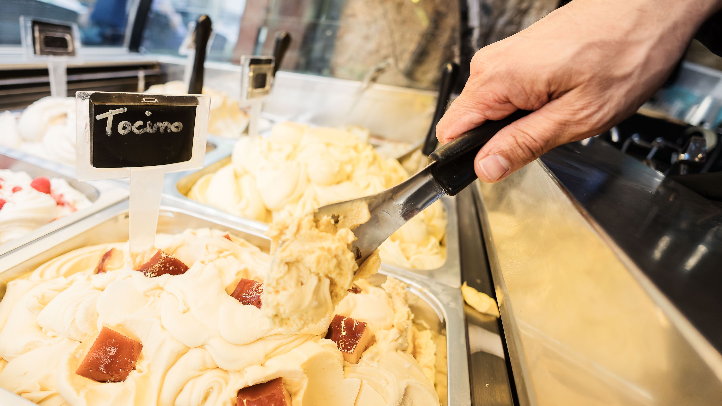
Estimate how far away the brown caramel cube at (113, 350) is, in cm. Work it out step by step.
Endpoints: (121, 334), (99, 381)
Actual size ≈ 3.0 cm
Size in pixels = √((121 - 99)² + (381 - 334)²) = 52 px
Focal length ≈ 480 px
Depth = focal length · actual size / size in pixels = 480 · 3.0 / 52 = 27.7 cm
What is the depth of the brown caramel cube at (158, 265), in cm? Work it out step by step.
Endpoints: (134, 269), (185, 264)
Actual size ≈ 3.6 cm
Size in pixels = √((185 - 134)² + (269 - 264)²) = 51 px
Depth = focal length · actual size / size in pixels = 480 · 3.6 / 51 = 33.9 cm
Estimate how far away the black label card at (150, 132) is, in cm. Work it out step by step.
Endpoints: (92, 135), (193, 135)
Actual size ≈ 6.8 cm
Size in pixels = 193 - 92 = 101 px
Depth = focal length · actual size / size in pixels = 480 · 6.8 / 101 = 32.3 cm
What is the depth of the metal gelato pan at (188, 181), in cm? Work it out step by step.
Endpoints: (167, 177), (458, 246)
Actual size ≈ 29.3 cm
Size in pixels = √((458 - 167)² + (246 - 177)²) = 299 px
Depth = focal length · actual size / size in pixels = 480 · 29.3 / 299 = 47.0 cm
